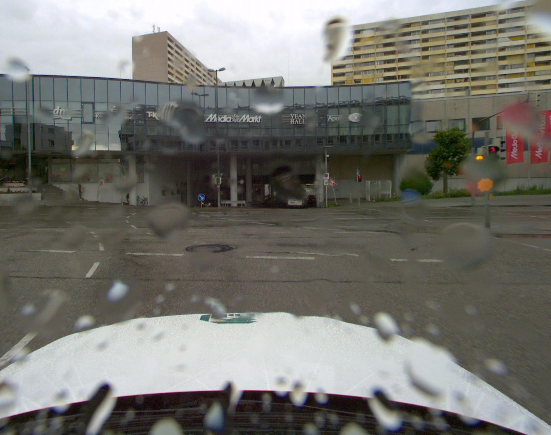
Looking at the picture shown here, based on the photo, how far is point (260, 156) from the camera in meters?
43.8

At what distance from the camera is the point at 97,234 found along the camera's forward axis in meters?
11.1

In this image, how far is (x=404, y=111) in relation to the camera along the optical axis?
36.4 meters

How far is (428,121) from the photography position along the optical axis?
141ft

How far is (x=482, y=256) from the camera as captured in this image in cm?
773

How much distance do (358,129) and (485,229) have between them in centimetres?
2684

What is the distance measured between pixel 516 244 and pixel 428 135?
37257 mm

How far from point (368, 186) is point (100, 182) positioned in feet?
97.8

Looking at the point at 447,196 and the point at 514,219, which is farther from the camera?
the point at 447,196

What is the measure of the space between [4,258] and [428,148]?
146 feet

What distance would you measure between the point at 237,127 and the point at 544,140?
95.1 ft

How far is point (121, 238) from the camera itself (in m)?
10.1

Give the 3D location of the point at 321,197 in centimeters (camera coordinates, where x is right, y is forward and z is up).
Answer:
(505, 4043, 240)

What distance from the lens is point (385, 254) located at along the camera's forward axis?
7.80 m

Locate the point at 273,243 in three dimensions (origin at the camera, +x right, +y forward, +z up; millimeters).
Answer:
(-124, 9167, -667)

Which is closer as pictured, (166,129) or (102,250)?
(102,250)

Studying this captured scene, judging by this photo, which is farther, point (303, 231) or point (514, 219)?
point (514, 219)

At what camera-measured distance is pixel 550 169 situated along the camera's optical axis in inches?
1645

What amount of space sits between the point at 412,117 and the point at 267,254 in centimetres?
3366

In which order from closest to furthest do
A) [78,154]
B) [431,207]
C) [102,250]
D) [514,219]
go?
[102,250]
[514,219]
[431,207]
[78,154]

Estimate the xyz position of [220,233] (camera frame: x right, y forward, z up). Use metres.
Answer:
(-1.92, 11.32, -0.53)

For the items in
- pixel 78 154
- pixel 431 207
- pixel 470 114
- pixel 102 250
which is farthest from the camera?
pixel 470 114

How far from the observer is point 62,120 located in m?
27.9
